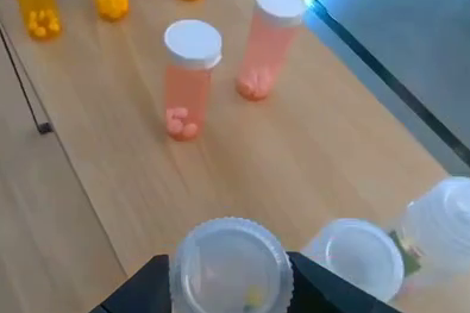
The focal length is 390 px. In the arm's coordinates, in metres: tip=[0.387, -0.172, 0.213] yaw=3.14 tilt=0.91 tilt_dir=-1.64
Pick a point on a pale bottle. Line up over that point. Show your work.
Pale bottle: pixel (232, 281)
Going straight down, the gripper lands at: (230, 270)
Error right in the image ≈ -0.001 m
Error up in the image ≈ -0.007 m
Image right, in the arm's axes = (cos(yaw), sin(yaw)) = (cos(3.14), sin(3.14)) = (-1.000, 0.002)
Image up, in the arm's axes = (-sin(yaw), cos(yaw)) = (-0.002, -1.000)
Move = error right · image right + error up · image up = -0.001 · (-1.000, 0.002) + (-0.007) · (-0.002, -1.000) = (0.001, 0.007) m
Target = tip + move = (0.387, -0.172) + (0.001, 0.007) = (0.388, -0.165) m
Length of the move = √(0.001² + 0.007²) = 0.007 m
Lined up already (within 0.02 m)? 0.007 < 0.02, so yes
